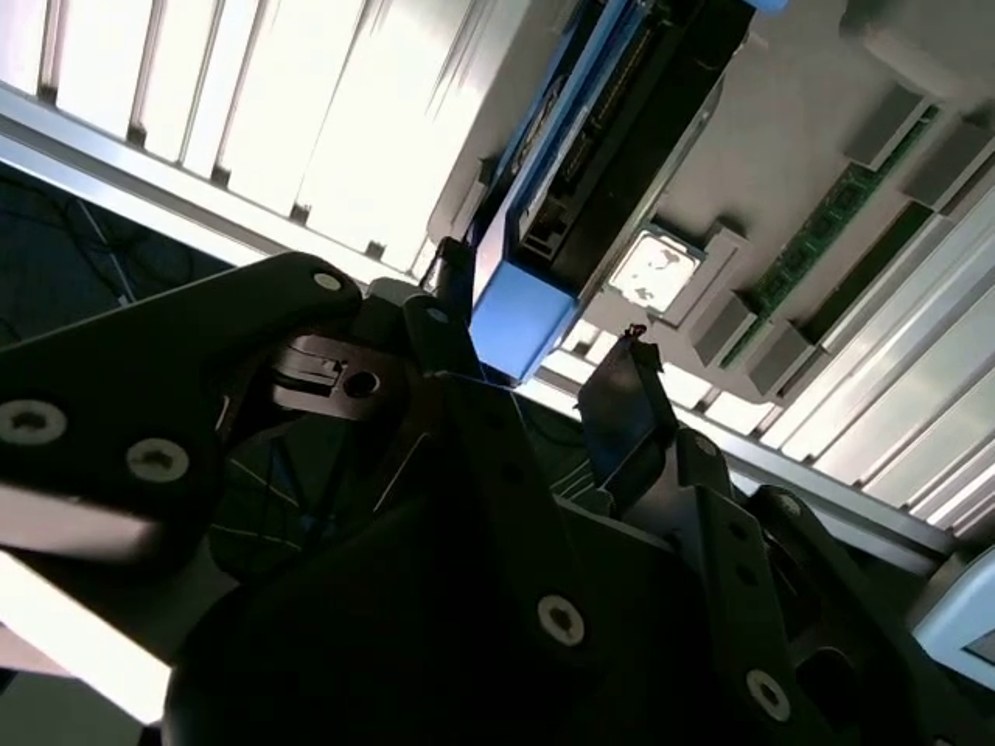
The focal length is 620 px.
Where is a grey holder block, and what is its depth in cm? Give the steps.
Location: (720, 327)
Endpoints: (698, 353), (743, 300)
Apparent size = √((743 − 698)² + (353 − 300)²) = 70 px
Physical size ≈ 3.4 cm
Distance from the camera = focal length × physical size ÷ apparent size = 620 × 3.4 ÷ 70 = 30.1 cm
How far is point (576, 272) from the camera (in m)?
0.145
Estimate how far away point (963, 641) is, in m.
0.389
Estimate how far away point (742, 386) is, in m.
0.331
